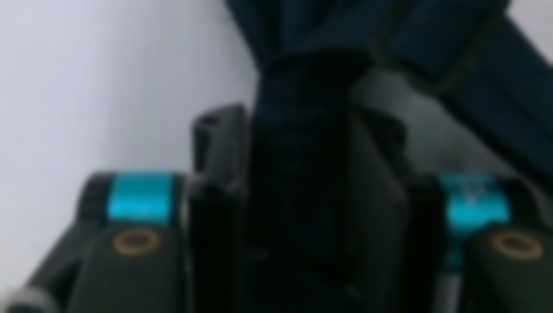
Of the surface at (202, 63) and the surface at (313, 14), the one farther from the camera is the surface at (202, 63).
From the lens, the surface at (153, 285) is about 6.1 cm away.
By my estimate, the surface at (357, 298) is 9.8 cm from the camera.
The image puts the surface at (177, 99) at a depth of 12.0 cm.
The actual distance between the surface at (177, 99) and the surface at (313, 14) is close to 4.3 cm.
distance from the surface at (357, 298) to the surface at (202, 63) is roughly 5.6 cm
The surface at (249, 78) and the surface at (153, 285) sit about 6.2 cm from each other.
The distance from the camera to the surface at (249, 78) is 11.5 cm.
